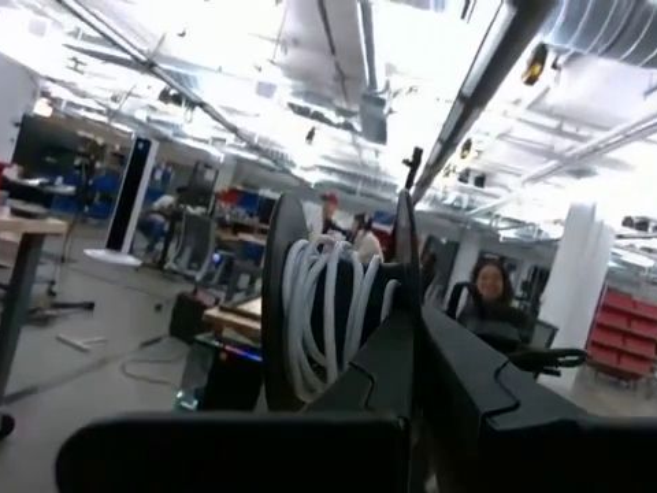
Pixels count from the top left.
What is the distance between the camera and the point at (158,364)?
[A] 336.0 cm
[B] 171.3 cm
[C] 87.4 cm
A

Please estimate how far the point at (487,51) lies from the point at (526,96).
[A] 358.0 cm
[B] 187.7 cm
B

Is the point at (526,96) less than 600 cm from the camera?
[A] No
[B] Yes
B

